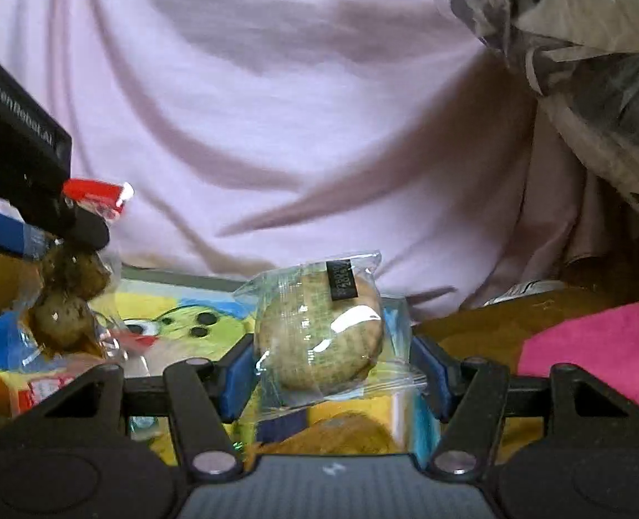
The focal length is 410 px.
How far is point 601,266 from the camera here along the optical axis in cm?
33.3

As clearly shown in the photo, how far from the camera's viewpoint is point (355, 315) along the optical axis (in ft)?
0.422

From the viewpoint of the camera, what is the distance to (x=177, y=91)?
0.409m

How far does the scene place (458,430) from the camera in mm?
66

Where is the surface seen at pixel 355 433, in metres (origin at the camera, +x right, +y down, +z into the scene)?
(0.019, 0.095, 0.208)

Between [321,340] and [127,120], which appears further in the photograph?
[127,120]

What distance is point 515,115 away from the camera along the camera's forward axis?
406mm

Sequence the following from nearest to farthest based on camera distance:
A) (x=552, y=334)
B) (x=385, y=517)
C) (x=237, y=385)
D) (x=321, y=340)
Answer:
(x=385, y=517) < (x=237, y=385) < (x=321, y=340) < (x=552, y=334)

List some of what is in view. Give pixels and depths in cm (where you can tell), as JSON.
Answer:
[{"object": "snack box", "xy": [178, 278], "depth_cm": 41.4}, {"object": "egg packet", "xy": [64, 303]}, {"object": "striped blanket", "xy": [599, 347], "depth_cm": 19.8}]

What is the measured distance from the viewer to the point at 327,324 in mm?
127

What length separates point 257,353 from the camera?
12.7 cm

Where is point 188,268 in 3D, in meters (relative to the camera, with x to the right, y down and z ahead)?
(-0.134, 0.010, 0.409)

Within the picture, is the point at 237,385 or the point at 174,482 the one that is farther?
the point at 237,385

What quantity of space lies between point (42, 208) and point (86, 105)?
1.177 ft

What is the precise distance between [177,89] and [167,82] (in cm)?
1.7

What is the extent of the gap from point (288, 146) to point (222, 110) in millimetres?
87

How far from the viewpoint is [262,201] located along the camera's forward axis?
1.302ft

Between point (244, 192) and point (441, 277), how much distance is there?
0.685 ft
